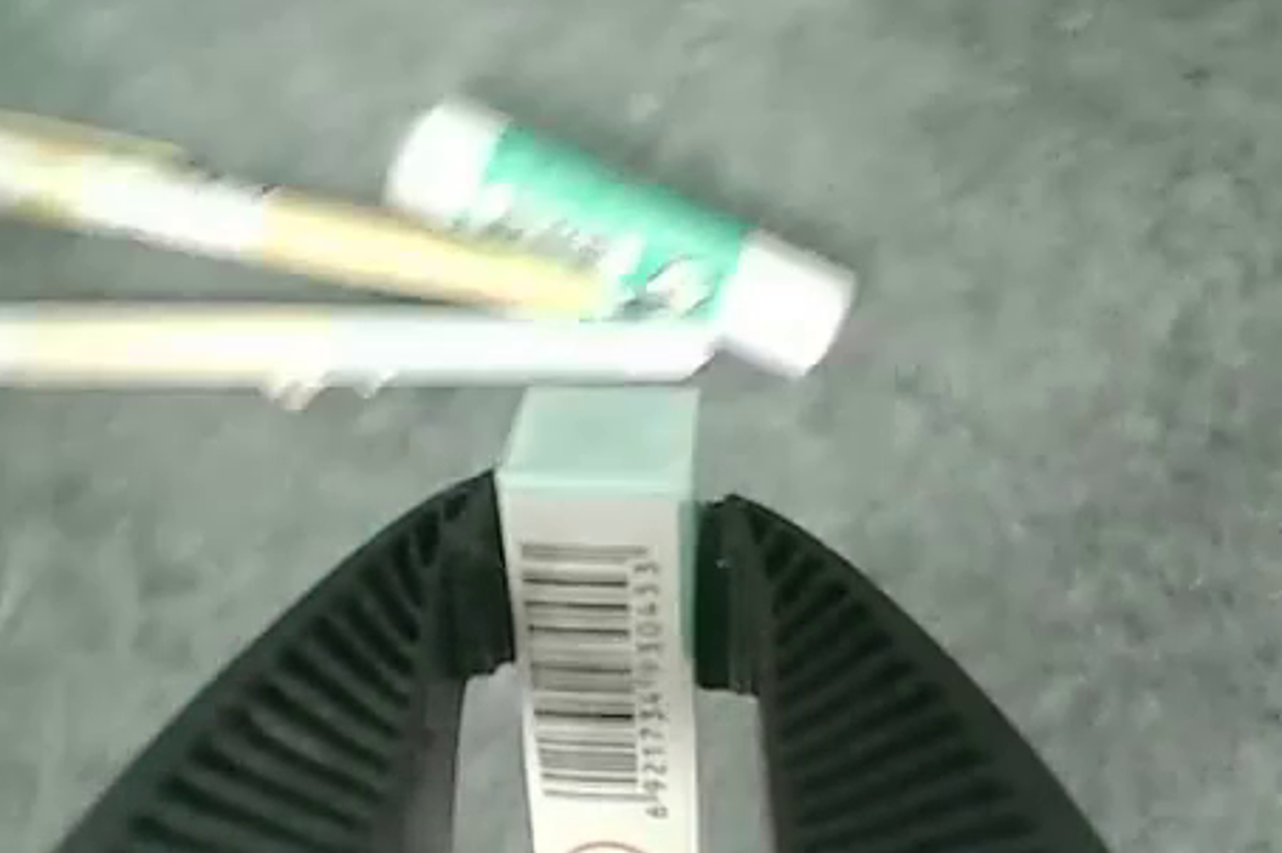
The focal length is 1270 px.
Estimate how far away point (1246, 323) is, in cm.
24.5
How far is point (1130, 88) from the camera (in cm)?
23.6
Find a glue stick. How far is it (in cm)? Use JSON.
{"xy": [472, 170], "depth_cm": 23.6}
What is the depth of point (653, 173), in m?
0.24
